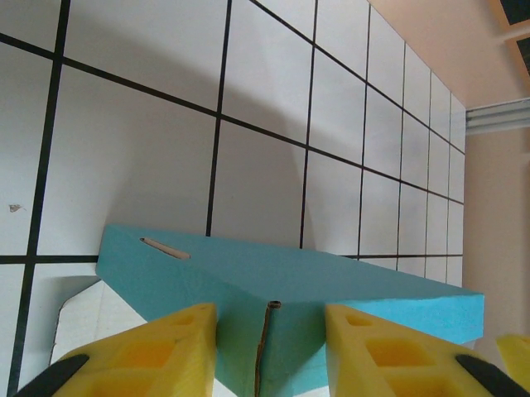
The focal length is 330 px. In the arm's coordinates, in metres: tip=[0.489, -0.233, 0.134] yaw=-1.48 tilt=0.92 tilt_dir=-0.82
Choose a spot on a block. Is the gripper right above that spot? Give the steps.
Block: pixel (164, 272)
Where the gripper would land: (268, 319)
Gap right in the image ≈ -0.003 m
Gap up in the image ≈ 0.007 m
Image right, in the arm's axes = (cos(yaw), sin(yaw)) = (cos(-1.48), sin(-1.48)) = (0.091, -0.996)
Image up, in the arm's axes = (-sin(yaw), cos(yaw)) = (0.996, 0.091)
Move = gap right · image right + gap up · image up = -0.003 · (0.091, -0.996) + 0.007 · (0.996, 0.091) = (0.007, 0.004) m
Target = tip + move = (0.489, -0.233) + (0.007, 0.004) = (0.496, -0.229) m
Distance to move = √(0.007² + 0.004²) = 0.008 m
Lined up (within 0.02 m)? 0.008 < 0.02, so yes
